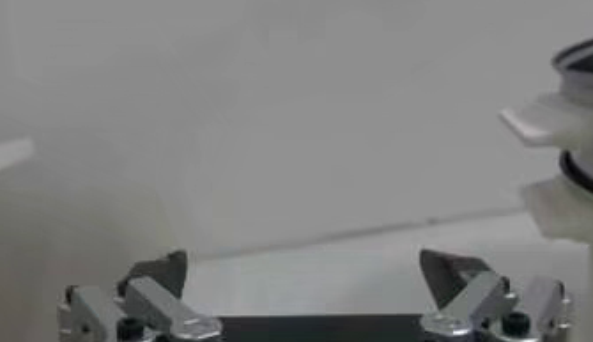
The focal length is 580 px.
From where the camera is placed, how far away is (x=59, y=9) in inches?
27.86

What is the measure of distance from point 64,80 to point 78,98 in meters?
0.029

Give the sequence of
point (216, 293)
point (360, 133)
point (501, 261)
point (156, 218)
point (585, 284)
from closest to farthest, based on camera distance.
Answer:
point (585, 284)
point (501, 261)
point (216, 293)
point (360, 133)
point (156, 218)

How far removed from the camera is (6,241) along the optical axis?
0.800 m

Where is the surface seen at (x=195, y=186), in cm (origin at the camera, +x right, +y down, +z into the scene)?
(-13.2, 2.0, 75.5)

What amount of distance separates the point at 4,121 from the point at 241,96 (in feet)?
1.061

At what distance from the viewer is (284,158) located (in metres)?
0.734

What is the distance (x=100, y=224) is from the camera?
78.0cm

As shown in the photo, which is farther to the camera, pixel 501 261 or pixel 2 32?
pixel 2 32

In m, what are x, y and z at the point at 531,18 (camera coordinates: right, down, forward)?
(0.269, -0.175, 0.663)

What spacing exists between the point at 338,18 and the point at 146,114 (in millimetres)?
271

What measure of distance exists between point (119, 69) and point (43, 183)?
19.2cm

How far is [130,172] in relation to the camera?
0.757m

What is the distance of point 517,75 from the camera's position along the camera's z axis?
0.682 m

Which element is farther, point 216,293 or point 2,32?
point 2,32

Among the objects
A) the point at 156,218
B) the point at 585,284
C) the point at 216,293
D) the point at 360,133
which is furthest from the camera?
the point at 156,218

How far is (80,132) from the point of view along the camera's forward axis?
748 mm

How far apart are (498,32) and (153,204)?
0.479 metres

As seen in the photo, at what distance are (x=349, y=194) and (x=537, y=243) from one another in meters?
0.222

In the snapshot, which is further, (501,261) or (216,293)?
(216,293)

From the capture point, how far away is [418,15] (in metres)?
0.673

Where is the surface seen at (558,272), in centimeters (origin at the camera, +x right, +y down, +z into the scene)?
(24.8, 9.4, 56.8)

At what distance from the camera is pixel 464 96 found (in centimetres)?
69.4
